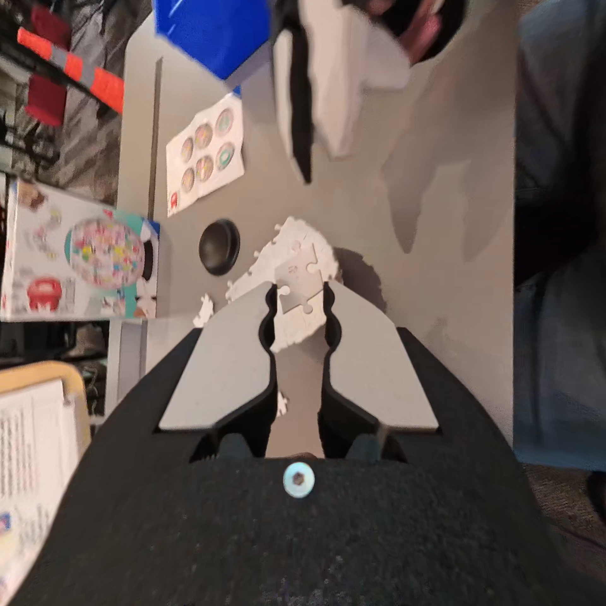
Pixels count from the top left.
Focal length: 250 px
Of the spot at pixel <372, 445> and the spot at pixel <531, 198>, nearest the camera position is the spot at pixel <372, 445>.
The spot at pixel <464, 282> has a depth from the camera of 22.2 cm.
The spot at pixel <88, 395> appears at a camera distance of 220.5 cm.
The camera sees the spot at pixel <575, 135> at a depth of 26.8 cm.
